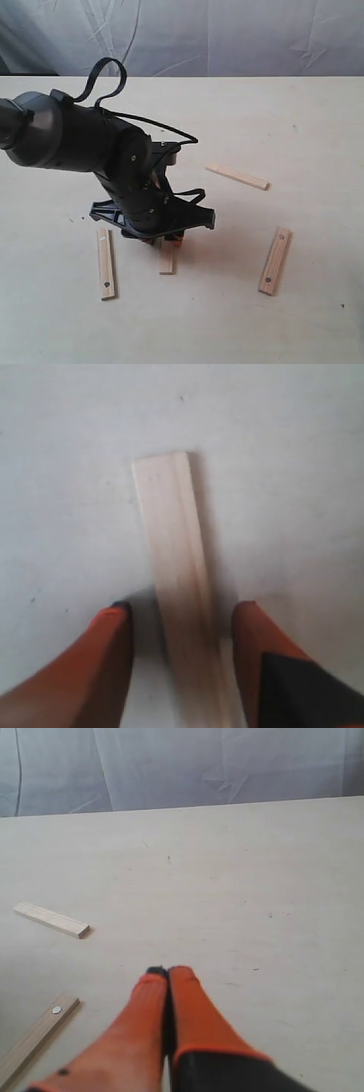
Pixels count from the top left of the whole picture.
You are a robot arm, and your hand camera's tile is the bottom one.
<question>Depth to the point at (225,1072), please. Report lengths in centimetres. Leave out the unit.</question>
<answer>7</answer>
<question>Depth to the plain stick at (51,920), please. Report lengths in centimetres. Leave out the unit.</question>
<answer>42</answer>
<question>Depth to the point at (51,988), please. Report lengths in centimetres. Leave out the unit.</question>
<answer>35</answer>
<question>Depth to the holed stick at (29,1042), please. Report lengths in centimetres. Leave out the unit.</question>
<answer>31</answer>
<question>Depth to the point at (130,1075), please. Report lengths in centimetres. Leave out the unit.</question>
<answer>6</answer>
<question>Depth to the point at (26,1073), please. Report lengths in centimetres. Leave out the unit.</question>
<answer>29</answer>
